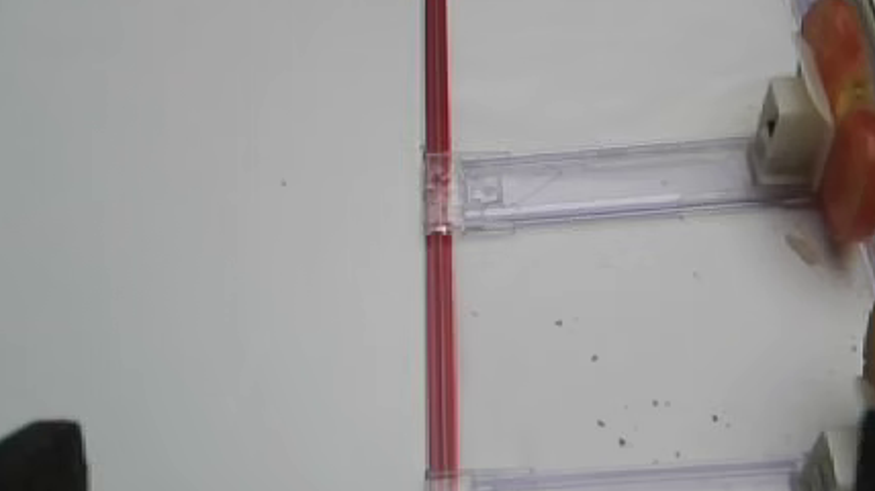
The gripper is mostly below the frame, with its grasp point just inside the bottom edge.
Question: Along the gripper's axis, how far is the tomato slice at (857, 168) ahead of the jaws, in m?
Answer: 0.221 m ahead.

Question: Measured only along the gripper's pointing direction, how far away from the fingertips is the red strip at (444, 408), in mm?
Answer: Close to 210 mm.

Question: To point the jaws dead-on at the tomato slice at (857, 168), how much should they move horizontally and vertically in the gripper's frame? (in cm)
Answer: Move 13.2 cm to the right and 2.6 cm down.

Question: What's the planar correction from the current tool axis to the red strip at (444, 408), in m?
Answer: The sideways and vertical offset from the gripper's axis to the red strip at (444, 408) is 0.007 m to the left and 0.112 m down.

